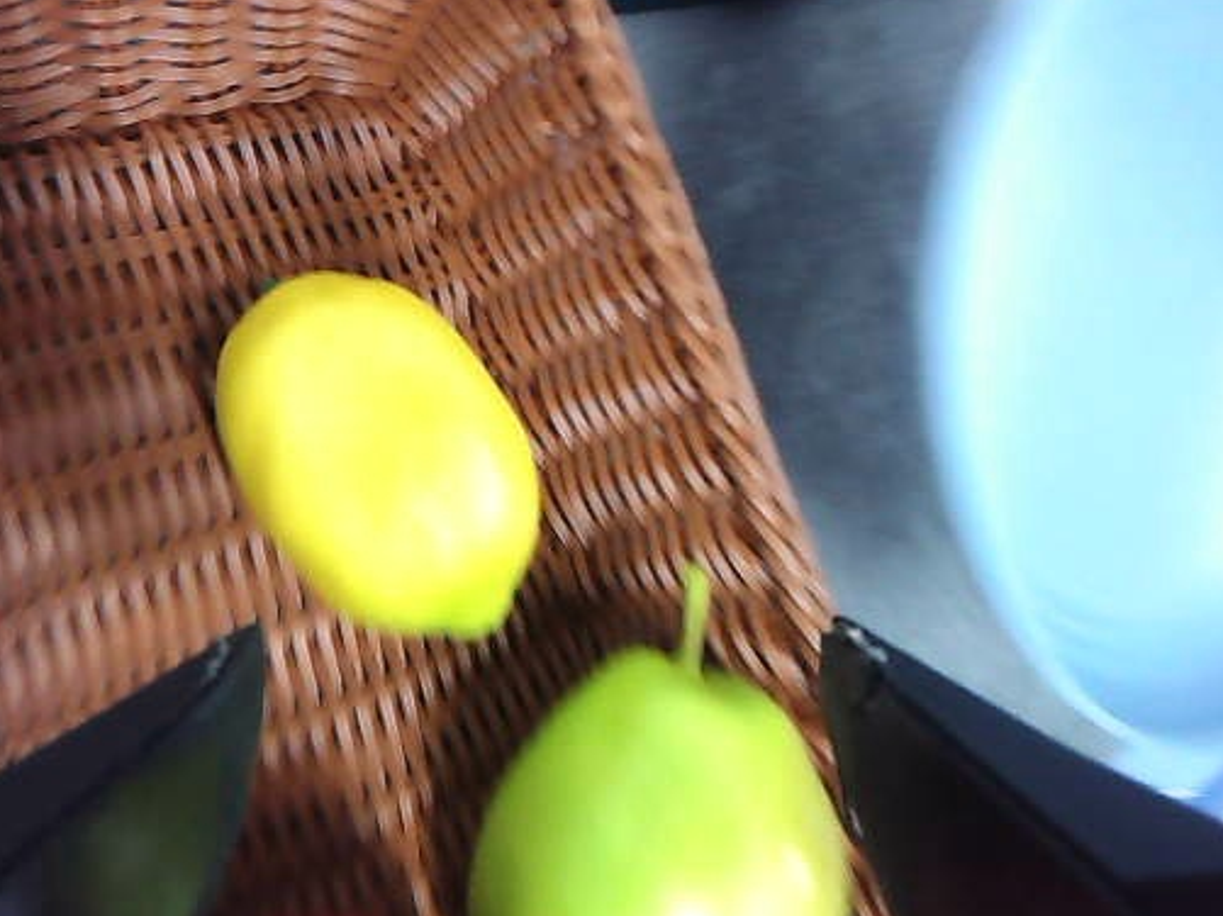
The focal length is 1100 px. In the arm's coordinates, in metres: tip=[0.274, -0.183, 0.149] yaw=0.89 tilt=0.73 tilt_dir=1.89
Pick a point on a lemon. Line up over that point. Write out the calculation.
Lemon: at (376, 456)
Where the gripper would land: (301, 680)
Error right in the picture ≈ -0.001 m
Error up in the picture ≈ 0.039 m
Picture right, in the arm's axes = (cos(yaw), sin(yaw)) = (cos(0.89), sin(0.89)) = (0.629, 0.777)
Picture up, in the arm's axes = (-sin(yaw), cos(yaw)) = (-0.777, 0.629)
Move = error right × picture right + error up × picture up = -0.001 × (0.629, 0.777) + 0.039 × (-0.777, 0.629) = (-0.031, 0.024) m
Target = tip + move = (0.274, -0.183) + (-0.031, 0.024) = (0.243, -0.159) m
Distance to move = √((-0.031)² + 0.024²) = 0.039 m
Already lined up (within 0.02 m)? 0.039 ≥ 0.02, so no
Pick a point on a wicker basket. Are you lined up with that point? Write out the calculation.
Wicker basket: at (40, 166)
Where the gripper would land: (301, 680)
Error right in the picture ≈ -0.062 m
Error up in the picture ≈ 0.107 m
Picture right, in the arm's axes = (cos(yaw), sin(yaw)) = (cos(0.89), sin(0.89)) = (0.629, 0.777)
Picture up, in the arm's axes = (-sin(yaw), cos(yaw)) = (-0.777, 0.629)
Move = error right × picture right + error up × picture up = -0.062 × (0.629, 0.777) + 0.107 × (-0.777, 0.629) = (-0.122, 0.019) m
Target = tip + move = (0.274, -0.183) + (-0.122, 0.019) = (0.152, -0.164) m
Distance to move = √((-0.122)² + 0.019²) = 0.123 m
Lined up (within 0.02 m)? 0.123 ≥ 0.02, so no
